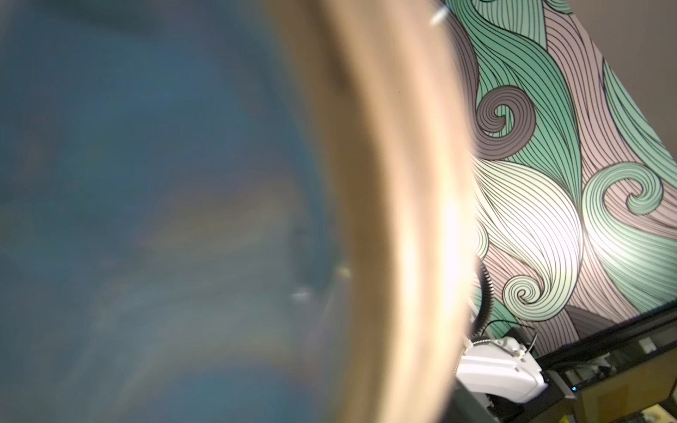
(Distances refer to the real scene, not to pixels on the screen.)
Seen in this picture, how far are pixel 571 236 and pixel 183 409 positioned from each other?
822 millimetres

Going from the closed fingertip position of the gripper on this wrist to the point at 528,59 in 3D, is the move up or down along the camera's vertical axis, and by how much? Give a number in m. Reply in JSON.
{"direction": "up", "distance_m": 0.411}

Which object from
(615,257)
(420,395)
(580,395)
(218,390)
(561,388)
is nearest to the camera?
(218,390)

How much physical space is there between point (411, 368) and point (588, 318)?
697 millimetres

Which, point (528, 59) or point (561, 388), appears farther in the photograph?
point (528, 59)

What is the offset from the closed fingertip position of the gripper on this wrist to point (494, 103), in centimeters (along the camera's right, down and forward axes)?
(40.8, -32.2, 50.6)

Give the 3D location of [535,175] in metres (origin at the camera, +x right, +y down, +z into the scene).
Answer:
(0.507, -0.101, 0.596)

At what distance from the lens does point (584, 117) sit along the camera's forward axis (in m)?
0.561

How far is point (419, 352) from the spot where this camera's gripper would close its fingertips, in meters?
0.175

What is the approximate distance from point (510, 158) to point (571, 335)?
0.455 meters

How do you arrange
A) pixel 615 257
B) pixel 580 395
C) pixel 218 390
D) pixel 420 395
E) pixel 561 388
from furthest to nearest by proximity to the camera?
pixel 615 257 > pixel 580 395 > pixel 561 388 > pixel 420 395 > pixel 218 390

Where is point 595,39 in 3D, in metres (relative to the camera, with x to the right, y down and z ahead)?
(0.602, -0.384, 0.547)

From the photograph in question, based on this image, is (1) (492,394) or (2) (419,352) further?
(1) (492,394)

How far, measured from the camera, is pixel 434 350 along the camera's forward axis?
23.9cm

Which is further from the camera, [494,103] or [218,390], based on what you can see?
[494,103]

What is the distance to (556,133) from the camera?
57.6 cm

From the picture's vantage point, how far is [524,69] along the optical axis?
0.578 metres

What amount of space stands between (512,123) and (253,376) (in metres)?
0.737

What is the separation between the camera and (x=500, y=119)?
601mm

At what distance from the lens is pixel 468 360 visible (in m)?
0.329

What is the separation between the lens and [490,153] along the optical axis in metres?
0.614

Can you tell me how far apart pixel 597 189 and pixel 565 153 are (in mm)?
109

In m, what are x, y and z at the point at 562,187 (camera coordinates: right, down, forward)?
(0.565, -0.070, 0.584)

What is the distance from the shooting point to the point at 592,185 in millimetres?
570

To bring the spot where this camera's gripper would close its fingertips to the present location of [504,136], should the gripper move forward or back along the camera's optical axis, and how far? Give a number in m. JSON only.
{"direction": "forward", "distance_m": 0.509}

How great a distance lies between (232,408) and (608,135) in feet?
2.819

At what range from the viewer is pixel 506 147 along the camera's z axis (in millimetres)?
605
